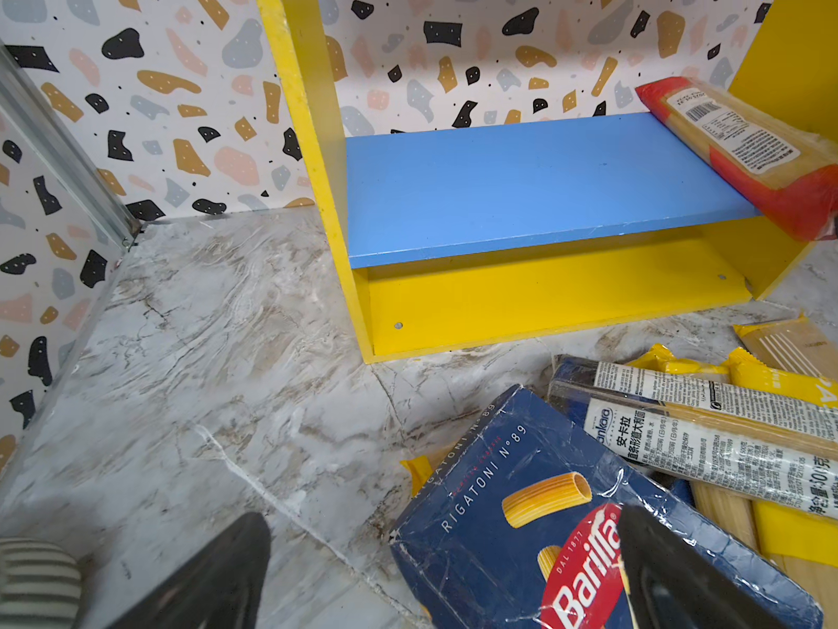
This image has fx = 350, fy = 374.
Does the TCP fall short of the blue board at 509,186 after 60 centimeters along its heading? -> no
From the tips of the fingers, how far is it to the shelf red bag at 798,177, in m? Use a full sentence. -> The shelf red bag at 798,177 is located 0.41 meters from the end effector's fingertips.
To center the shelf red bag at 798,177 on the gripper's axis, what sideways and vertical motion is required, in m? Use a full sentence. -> It's 0.31 meters right and 0.06 meters up in the gripper's frame.
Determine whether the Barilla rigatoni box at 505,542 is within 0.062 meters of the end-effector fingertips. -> no
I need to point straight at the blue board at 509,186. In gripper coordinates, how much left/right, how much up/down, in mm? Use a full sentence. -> It's 68 millimeters right and 51 millimeters up in the gripper's frame.
